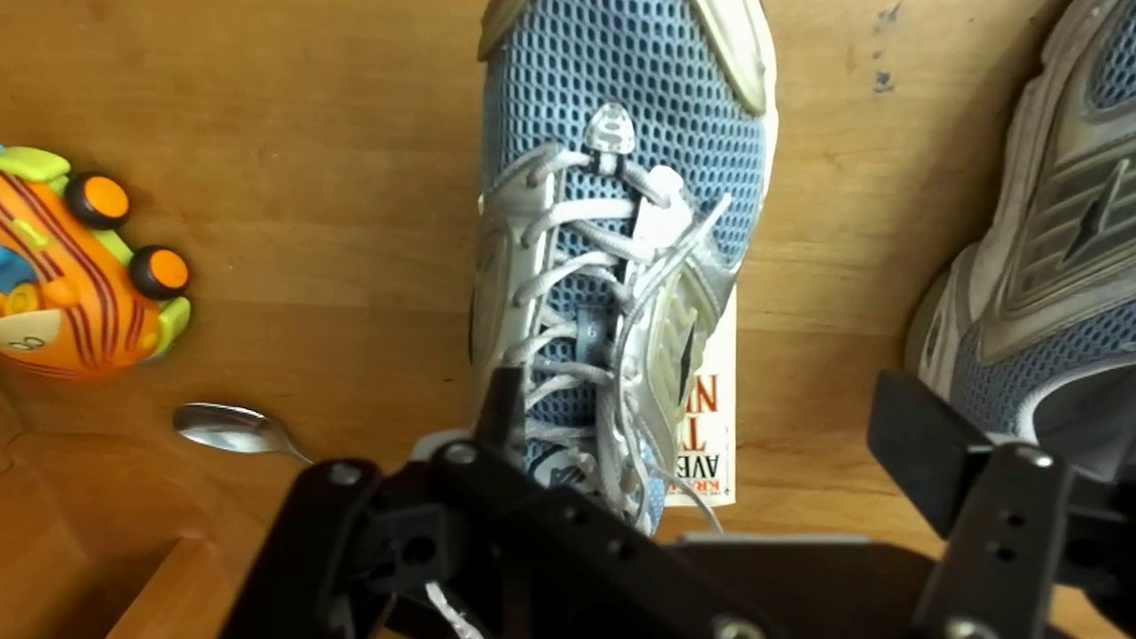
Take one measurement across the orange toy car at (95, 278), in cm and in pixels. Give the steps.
Real size ≈ 10.2 cm
Edge pixels: (95, 174), (95, 376)
Apparent size = 376 - 174 = 202 px
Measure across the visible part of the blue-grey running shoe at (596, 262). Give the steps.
Real size ≈ 9.0 cm
Edge pixels: (477, 258), (740, 267)
Apparent size = √((740 - 477)² + (267 - 258)²) = 263 px
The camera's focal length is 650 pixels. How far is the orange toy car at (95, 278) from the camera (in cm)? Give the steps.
Depth = focal length × real size / apparent size = 650 × 10.2 / 202 = 32.8 cm
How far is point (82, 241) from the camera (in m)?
0.319
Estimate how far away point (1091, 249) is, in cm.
23.4
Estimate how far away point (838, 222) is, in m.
0.308
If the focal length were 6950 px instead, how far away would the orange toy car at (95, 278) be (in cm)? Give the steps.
Depth = focal length × real size / apparent size = 6950 × 10.2 / 202 = 350.9 cm
